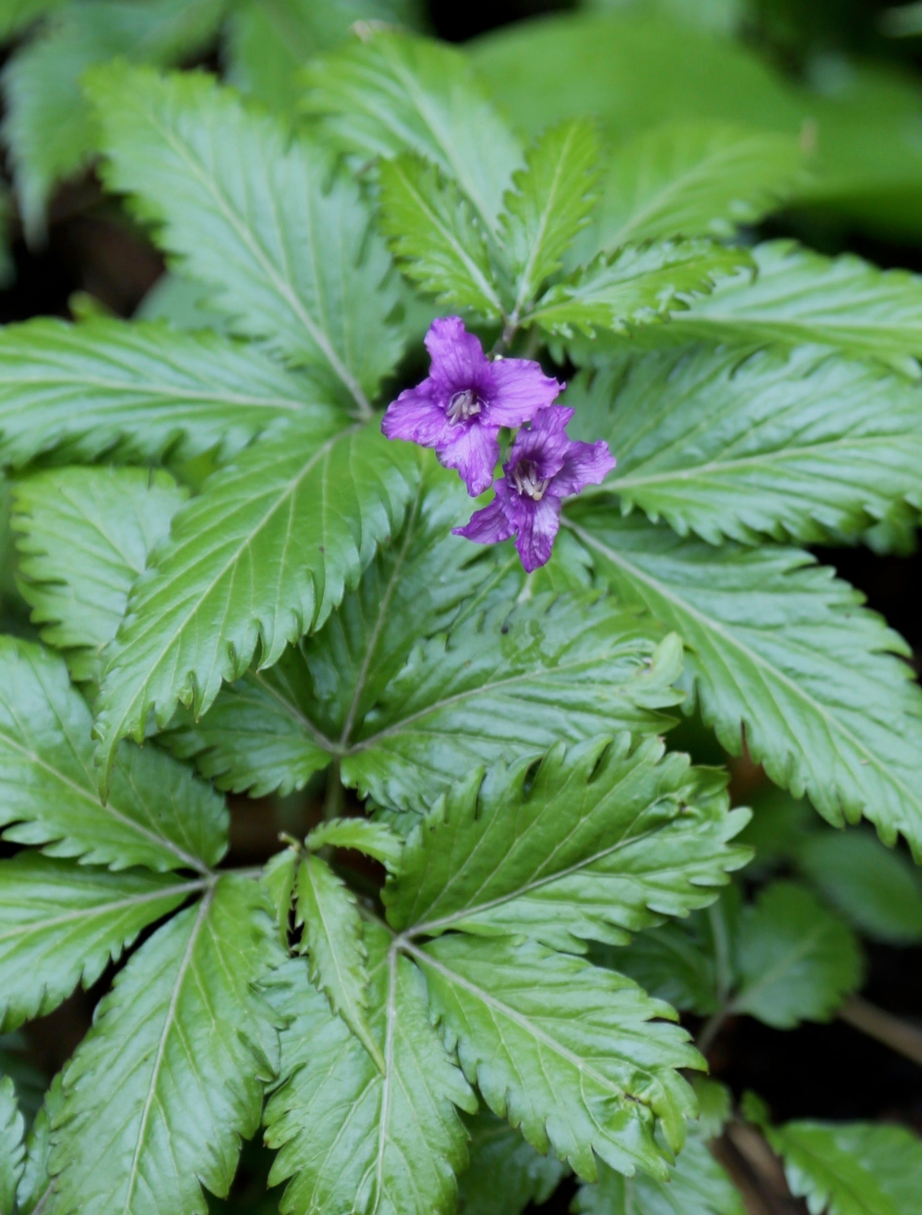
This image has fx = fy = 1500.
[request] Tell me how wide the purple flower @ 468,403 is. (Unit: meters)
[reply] 0.019 meters.
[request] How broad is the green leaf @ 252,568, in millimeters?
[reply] 24 millimeters.
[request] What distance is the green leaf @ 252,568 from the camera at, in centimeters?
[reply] 20.3 centimeters.
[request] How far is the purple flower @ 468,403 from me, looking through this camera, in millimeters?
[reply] 202 millimeters.
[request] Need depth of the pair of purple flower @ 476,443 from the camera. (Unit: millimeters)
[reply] 196 millimeters.
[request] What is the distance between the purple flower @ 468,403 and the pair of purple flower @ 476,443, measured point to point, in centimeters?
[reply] 0.9 centimeters.
